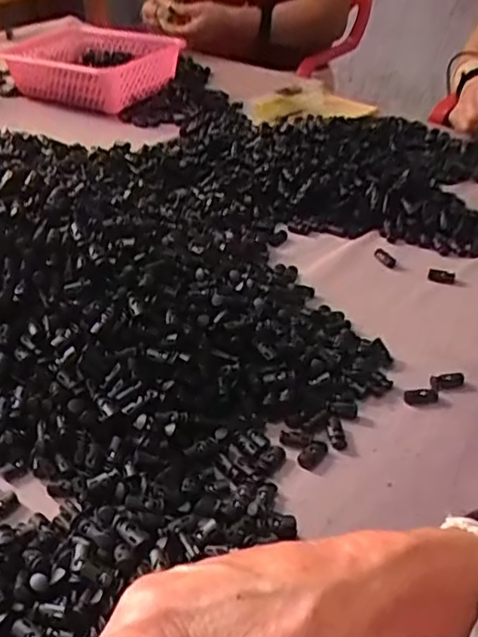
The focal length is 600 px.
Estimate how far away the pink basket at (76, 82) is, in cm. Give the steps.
Endpoints: (0, 53), (171, 79)
Real span ~ 31.0 cm
Span in pixels = sqrt((171 - 0)**2 + (79 - 53)**2) = 173 px
Depth = focal length * real span / span in pixels = 600 * 31.0 / 173 = 107.5 cm
